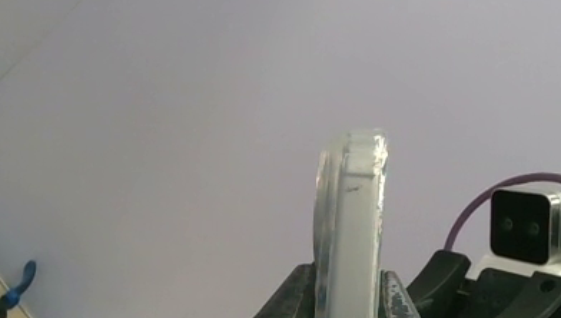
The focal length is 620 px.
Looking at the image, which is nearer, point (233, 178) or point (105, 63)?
point (233, 178)

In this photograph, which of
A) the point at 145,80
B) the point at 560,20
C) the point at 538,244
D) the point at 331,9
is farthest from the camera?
the point at 145,80

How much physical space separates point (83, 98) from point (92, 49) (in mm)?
69

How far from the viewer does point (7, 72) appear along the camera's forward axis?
950 mm

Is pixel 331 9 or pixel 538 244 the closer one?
pixel 538 244

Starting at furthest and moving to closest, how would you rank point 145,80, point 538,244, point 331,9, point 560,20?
point 145,80 → point 331,9 → point 560,20 → point 538,244

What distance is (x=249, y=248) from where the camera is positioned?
0.842 metres

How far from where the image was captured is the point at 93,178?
90.7 centimetres

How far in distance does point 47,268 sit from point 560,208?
77.0 cm

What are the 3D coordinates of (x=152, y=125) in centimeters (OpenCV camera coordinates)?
(-17.1, -4.6, 88.7)

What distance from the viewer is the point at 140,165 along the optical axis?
0.889 meters

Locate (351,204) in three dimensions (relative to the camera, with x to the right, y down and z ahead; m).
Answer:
(0.014, 0.009, 0.120)

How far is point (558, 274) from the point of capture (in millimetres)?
299

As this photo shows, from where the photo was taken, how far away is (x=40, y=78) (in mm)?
936

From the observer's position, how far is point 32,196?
930mm

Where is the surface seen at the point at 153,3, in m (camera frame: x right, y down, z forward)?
(-0.170, -0.214, 0.895)

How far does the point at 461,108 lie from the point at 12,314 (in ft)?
2.064

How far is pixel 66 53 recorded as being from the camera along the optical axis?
3.040ft

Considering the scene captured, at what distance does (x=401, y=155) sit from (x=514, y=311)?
52.0 cm

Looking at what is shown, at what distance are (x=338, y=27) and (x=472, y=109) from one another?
20.9 cm

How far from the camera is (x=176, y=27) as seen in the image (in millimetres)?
884

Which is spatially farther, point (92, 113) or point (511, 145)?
point (92, 113)

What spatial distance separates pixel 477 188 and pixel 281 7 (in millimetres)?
356
